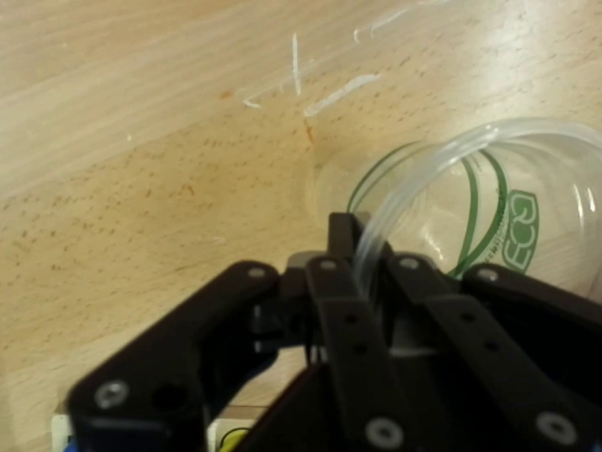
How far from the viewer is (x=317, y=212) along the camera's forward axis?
24.6cm

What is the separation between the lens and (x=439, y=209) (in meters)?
0.26

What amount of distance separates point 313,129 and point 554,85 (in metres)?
0.13

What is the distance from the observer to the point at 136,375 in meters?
0.09

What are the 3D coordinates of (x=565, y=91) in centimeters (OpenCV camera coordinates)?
(13.9, -7.0, 24.6)

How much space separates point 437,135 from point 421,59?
0.130 ft

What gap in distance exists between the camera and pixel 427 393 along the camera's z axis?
3.48 inches

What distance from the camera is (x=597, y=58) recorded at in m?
0.24

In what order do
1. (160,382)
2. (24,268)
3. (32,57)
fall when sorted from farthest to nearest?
(24,268)
(32,57)
(160,382)

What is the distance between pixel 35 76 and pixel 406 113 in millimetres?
182

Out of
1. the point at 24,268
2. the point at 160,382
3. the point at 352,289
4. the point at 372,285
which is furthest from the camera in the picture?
the point at 24,268

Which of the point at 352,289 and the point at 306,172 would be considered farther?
the point at 306,172

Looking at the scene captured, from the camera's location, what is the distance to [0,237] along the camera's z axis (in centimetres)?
22.7

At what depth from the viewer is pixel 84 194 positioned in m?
0.23

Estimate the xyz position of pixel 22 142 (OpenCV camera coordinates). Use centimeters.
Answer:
(-13.6, -4.0, 21.7)

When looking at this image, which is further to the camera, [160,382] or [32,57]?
[32,57]

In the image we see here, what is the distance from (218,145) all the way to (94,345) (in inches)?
5.13

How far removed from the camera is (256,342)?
0.402ft

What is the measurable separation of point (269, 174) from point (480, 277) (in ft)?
0.44

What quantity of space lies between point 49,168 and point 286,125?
0.12 metres

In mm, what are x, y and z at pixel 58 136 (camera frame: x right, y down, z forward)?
(-118, -44, 218)

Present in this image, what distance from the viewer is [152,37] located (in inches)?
8.37

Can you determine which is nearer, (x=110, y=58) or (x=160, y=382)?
(x=160, y=382)
